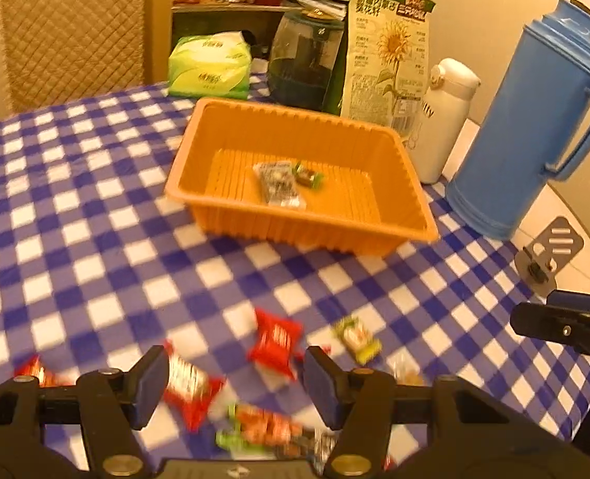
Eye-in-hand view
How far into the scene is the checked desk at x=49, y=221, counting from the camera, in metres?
About 0.358 m

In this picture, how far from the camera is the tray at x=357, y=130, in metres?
About 0.506 m

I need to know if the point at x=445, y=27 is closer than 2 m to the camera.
Yes

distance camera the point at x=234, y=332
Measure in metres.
About 0.327 m

